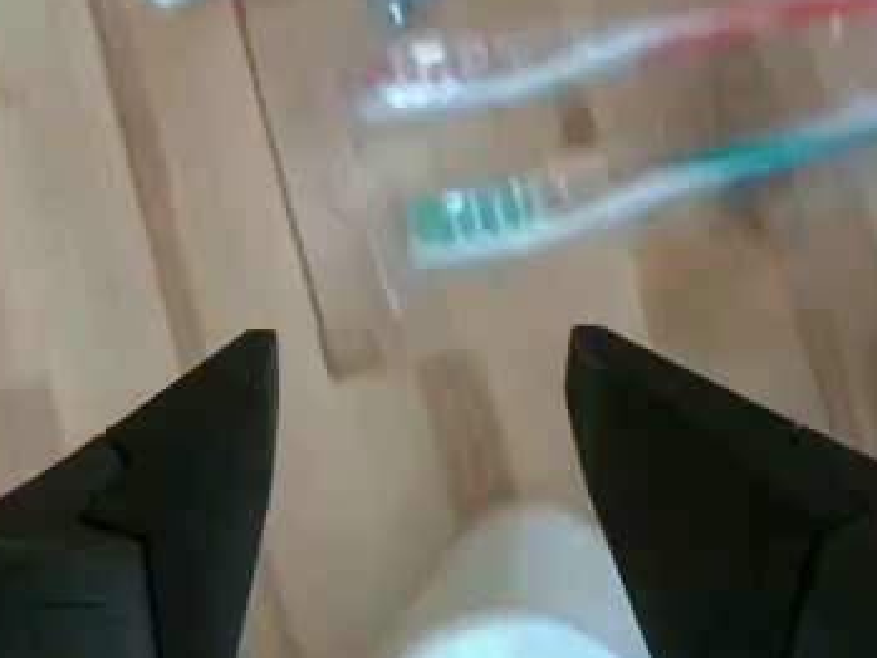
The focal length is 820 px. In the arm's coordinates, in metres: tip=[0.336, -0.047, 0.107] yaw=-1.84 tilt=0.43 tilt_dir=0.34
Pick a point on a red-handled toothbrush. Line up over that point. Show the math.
Red-handled toothbrush: pixel (707, 31)
Spot straight below the gripper: (510, 301)
Gap right in the image ≈ 0.049 m
Gap up in the image ≈ 0.070 m
Image right, in the arm's axes = (cos(yaw), sin(yaw)) = (cos(-1.84), sin(-1.84)) = (-0.266, -0.964)
Image up, in the arm's axes = (-sin(yaw), cos(yaw)) = (0.964, -0.266)
Move = gap right * image right + gap up * image up = 0.049 * (-0.266, -0.964) + 0.070 * (0.964, -0.266) = (0.054, -0.066) m
New position = tip + move = (0.336, -0.047) + (0.054, -0.066) = (0.390, -0.113) m
Length of the move = sqrt(0.054^2 + (-0.066)^2) = 0.085 m
Lined up before the move (within 0.02 m)? 0.085 >= 0.02, so no
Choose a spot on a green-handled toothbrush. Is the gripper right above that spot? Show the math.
Green-handled toothbrush: pixel (745, 164)
Spot straight below the gripper: (510, 301)
Gap right in the image ≈ 0.058 m
Gap up in the image ≈ 0.036 m
Image right, in the arm's axes = (cos(yaw), sin(yaw)) = (cos(-1.84), sin(-1.84)) = (-0.266, -0.964)
Image up, in the arm's axes = (-sin(yaw), cos(yaw)) = (0.964, -0.266)
Move = gap right * image right + gap up * image up = 0.058 * (-0.266, -0.964) + 0.036 * (0.964, -0.266) = (0.019, -0.065) m
New position = tip + move = (0.336, -0.047) + (0.019, -0.065) = (0.355, -0.112) m
Length of the move = sqrt(0.019^2 + (-0.065)^2) = 0.068 m
Lined up (within 0.02 m)? 0.068 >= 0.02, so no
